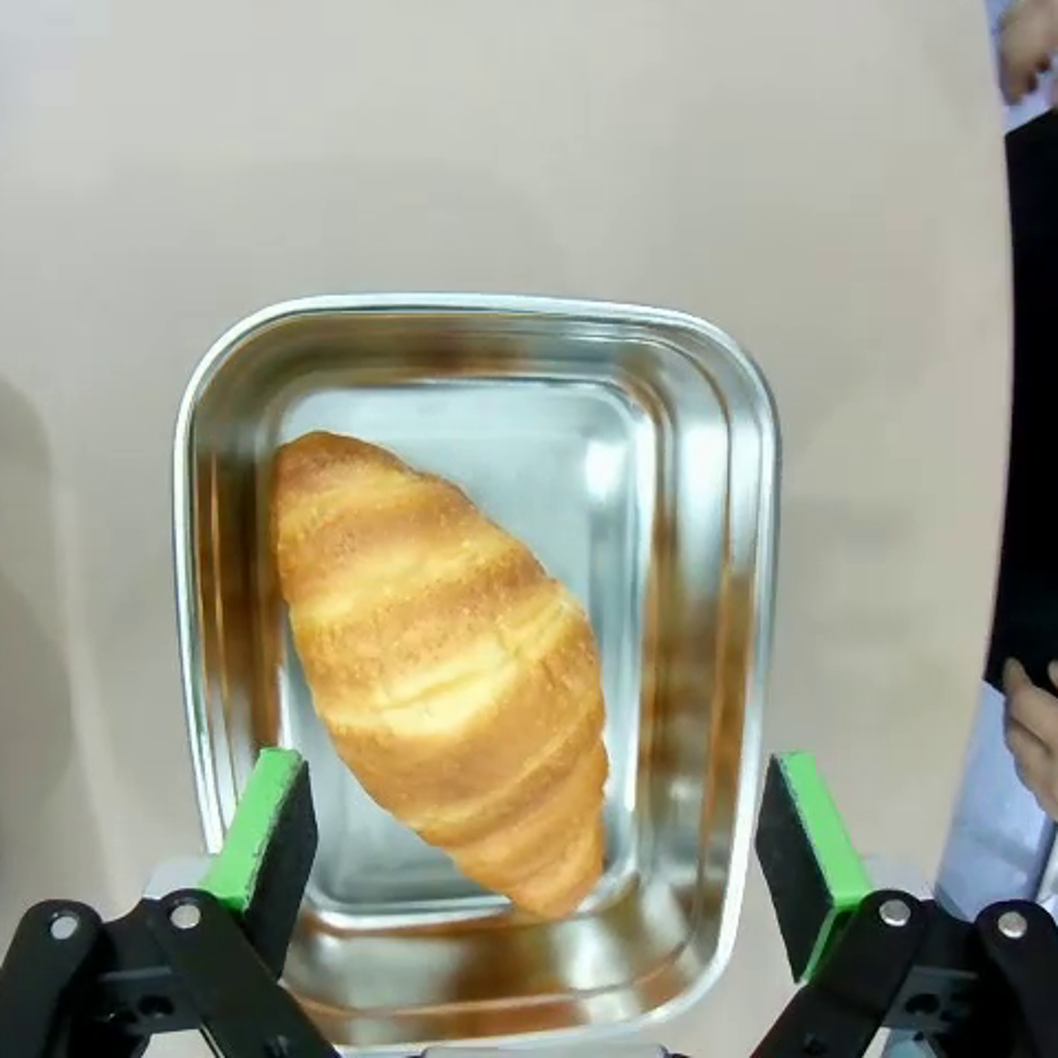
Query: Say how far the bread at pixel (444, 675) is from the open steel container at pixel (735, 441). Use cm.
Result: Approximately 8.4 centimeters.
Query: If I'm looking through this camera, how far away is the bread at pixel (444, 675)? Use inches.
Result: Its depth is about 6.6 inches.
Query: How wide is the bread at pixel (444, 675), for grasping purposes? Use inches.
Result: 2.6 inches wide.
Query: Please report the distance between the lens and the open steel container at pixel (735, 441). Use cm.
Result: Looks like 17.8 centimeters.
